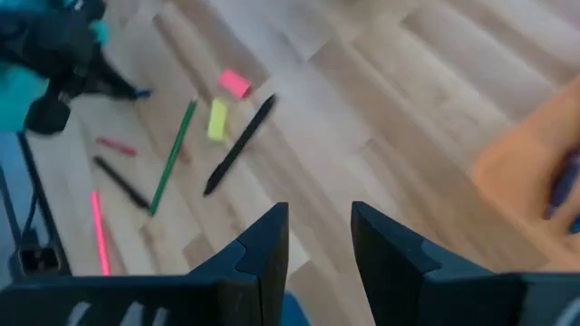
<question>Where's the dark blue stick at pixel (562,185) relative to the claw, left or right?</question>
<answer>Right</answer>
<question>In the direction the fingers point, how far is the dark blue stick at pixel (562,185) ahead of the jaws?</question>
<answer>About 4 in</answer>
